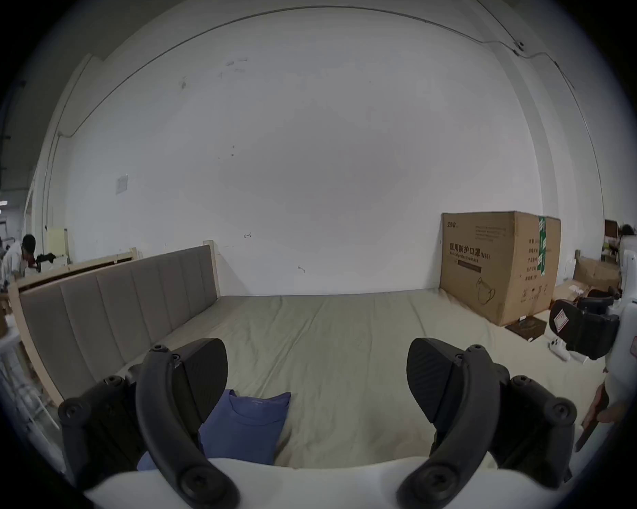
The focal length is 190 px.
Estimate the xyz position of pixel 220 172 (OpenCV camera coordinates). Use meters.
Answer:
(-0.638, -0.538, 1.103)

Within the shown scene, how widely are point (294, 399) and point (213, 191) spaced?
1238 millimetres

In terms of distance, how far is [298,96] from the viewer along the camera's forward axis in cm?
100.4

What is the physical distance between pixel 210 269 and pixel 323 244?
28.75 inches

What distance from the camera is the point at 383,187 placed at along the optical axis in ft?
3.56

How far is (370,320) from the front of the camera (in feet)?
2.65

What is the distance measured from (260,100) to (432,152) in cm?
119.9

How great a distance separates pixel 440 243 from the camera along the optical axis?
1.12 metres

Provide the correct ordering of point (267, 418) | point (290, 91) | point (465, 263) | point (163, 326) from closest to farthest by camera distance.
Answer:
point (267, 418), point (163, 326), point (465, 263), point (290, 91)

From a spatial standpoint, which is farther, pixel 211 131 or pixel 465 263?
pixel 211 131

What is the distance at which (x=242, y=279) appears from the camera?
119.9cm

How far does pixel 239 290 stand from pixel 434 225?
1348 millimetres

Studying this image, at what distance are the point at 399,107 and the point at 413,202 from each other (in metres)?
0.66

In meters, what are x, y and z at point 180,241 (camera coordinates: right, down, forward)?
(-0.993, -0.094, 1.175)

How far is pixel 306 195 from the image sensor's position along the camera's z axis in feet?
3.65

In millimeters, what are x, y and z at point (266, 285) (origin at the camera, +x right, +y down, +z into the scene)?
(-333, 201, 1200)

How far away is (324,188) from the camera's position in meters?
1.10

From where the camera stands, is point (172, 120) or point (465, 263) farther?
point (172, 120)

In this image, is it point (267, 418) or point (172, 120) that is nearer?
point (267, 418)

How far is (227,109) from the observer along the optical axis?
3.373 ft

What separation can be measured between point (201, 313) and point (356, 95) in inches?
64.24

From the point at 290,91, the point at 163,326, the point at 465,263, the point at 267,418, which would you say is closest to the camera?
the point at 267,418

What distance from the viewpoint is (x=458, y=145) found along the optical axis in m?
0.98
